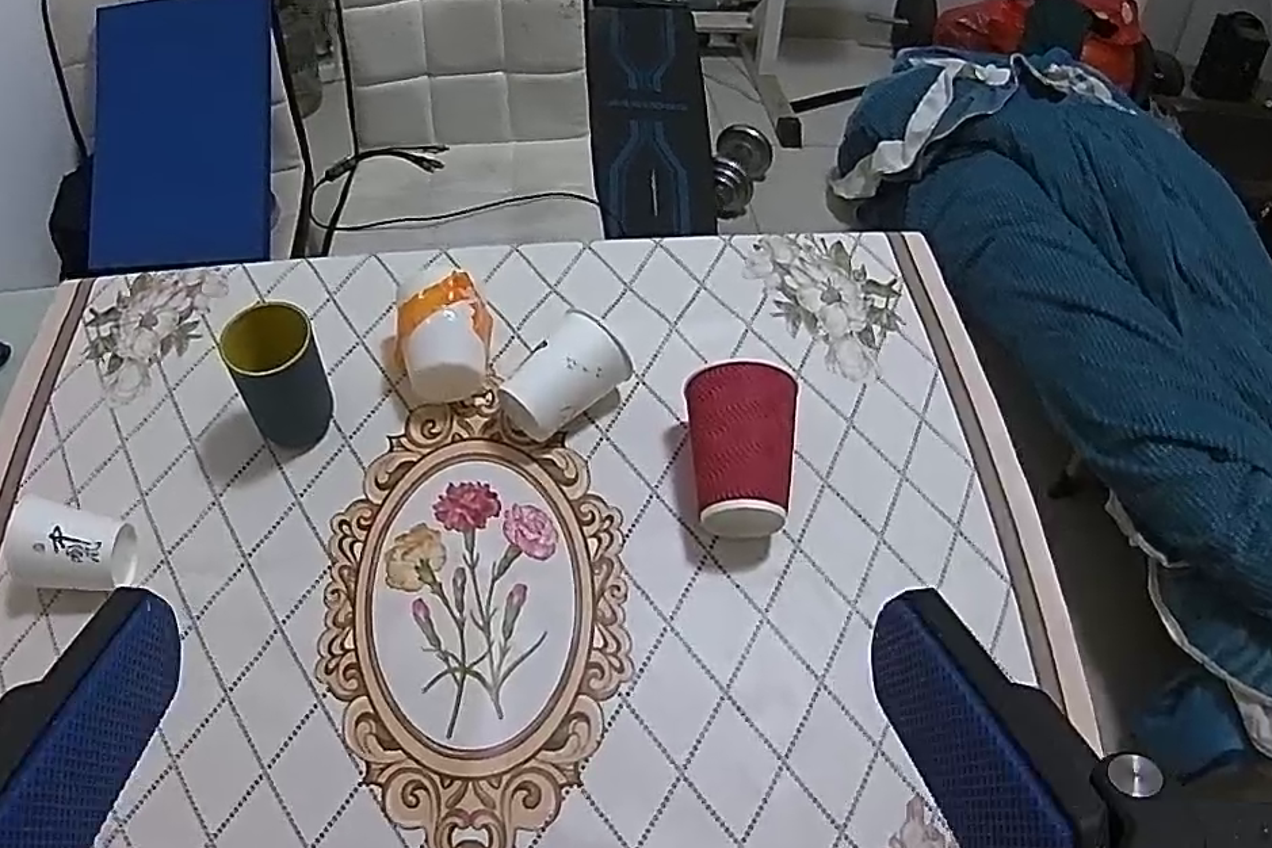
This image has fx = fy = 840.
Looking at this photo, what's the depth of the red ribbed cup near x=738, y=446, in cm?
52.1 centimetres.

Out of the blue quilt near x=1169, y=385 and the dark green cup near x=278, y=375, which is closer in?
The dark green cup.

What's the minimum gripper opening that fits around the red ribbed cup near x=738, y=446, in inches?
2.9 inches.

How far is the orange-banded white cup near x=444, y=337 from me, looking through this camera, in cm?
60.4 centimetres.

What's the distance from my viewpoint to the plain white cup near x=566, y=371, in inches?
22.6 inches.

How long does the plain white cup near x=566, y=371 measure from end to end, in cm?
9.5 centimetres.

